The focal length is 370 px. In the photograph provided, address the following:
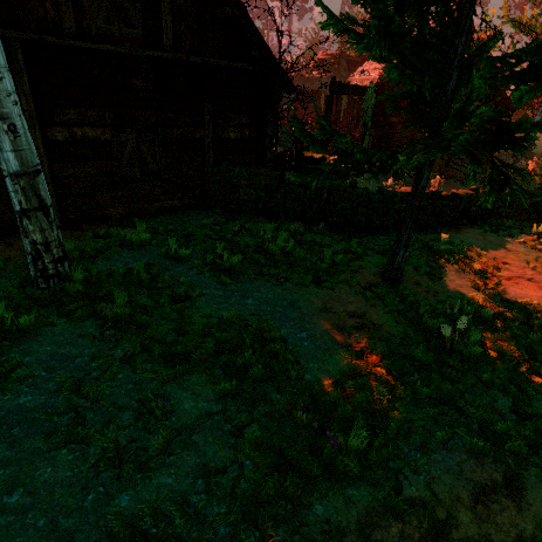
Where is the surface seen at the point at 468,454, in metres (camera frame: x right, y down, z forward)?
(2.37, 2.20, 4.15)

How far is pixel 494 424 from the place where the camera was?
15.0 ft

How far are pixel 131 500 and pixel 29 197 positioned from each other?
458 centimetres

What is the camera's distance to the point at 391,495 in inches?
141

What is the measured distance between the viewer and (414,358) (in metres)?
5.50

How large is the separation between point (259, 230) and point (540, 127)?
6.39m

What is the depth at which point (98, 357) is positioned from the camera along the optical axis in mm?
5100

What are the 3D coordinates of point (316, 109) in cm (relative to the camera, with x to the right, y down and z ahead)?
(79, -268, 648)

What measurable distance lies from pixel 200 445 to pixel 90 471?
104 centimetres

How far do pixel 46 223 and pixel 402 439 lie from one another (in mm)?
5973

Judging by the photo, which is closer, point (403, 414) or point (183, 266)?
point (403, 414)

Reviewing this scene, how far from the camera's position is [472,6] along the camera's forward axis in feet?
18.1

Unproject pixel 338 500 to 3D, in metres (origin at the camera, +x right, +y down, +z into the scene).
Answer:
(0.68, 2.30, 3.54)

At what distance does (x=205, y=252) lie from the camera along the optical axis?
27.7 feet

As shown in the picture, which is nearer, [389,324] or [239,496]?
[239,496]

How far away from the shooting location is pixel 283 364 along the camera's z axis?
16.7 feet

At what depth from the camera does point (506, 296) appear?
303 inches

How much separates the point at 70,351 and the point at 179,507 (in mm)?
2804

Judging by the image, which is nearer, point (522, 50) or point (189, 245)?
point (522, 50)

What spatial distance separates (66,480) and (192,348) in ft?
7.10

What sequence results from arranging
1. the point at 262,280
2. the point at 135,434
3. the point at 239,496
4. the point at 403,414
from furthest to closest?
the point at 262,280
the point at 403,414
the point at 135,434
the point at 239,496

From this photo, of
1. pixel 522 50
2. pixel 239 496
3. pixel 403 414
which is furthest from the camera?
pixel 522 50

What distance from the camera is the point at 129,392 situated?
4.54 m
